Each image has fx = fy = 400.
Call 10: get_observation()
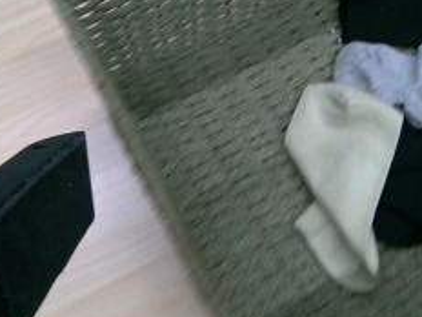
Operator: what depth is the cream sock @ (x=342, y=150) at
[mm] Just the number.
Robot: 275
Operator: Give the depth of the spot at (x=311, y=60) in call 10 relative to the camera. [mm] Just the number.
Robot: 322
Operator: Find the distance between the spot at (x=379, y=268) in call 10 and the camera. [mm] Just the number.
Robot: 272
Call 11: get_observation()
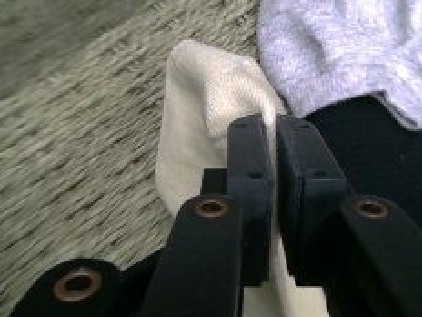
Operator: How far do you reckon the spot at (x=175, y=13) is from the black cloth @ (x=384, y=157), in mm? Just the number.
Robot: 112
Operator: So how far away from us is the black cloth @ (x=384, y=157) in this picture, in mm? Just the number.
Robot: 162
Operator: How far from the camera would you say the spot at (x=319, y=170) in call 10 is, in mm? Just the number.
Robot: 278
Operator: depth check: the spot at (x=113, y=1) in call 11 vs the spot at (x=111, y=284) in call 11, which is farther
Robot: spot at (x=113, y=1) in call 11
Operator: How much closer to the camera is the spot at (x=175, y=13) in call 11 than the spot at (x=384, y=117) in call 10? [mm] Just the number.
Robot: 91
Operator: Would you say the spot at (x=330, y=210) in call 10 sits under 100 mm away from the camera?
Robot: no
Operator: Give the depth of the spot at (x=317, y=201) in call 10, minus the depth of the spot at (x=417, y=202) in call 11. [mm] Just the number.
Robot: 116
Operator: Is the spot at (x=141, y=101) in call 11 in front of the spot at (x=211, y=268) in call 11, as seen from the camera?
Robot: no
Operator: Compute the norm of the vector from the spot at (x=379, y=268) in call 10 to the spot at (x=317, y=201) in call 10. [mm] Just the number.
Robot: 64
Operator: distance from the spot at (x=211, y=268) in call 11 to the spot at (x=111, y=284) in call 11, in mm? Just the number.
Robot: 16
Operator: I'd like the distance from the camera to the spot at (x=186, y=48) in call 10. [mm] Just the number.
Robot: 320
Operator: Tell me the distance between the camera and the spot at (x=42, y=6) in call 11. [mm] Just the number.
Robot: 177
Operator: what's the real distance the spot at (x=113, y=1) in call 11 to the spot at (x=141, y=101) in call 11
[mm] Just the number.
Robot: 47
